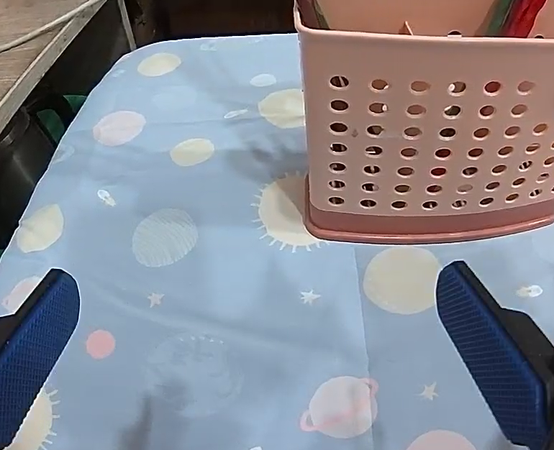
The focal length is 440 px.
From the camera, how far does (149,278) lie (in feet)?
0.912

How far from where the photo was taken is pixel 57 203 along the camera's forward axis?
32.0 cm

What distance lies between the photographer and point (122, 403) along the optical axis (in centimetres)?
22.9

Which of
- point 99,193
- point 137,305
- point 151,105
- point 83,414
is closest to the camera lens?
point 83,414

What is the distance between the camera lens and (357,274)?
27.1cm

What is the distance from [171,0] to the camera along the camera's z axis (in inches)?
27.47

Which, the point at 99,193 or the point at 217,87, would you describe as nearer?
the point at 99,193

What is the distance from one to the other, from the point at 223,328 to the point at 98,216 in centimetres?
13.2

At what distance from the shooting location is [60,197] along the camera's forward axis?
32.4 cm

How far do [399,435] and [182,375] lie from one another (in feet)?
0.402

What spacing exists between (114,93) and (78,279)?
0.214 metres

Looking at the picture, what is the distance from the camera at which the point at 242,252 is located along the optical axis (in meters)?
0.287

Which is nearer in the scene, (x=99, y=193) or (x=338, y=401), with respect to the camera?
(x=338, y=401)

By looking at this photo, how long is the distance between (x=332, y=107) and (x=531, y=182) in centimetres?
14.0

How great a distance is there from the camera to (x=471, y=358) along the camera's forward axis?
0.096m

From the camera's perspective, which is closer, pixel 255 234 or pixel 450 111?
pixel 450 111

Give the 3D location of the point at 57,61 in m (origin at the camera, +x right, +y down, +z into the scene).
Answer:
(-0.342, -0.243, 0.593)

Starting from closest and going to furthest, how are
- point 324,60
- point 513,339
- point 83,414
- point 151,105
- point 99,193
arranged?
point 513,339
point 324,60
point 83,414
point 99,193
point 151,105

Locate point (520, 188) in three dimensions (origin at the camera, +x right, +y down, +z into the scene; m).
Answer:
(0.151, -0.016, 0.246)

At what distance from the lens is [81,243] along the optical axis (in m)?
0.297

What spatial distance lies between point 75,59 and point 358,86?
22.79 inches

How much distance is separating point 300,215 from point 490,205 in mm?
126

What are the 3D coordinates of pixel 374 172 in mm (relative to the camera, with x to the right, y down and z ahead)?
(54, -28, 242)
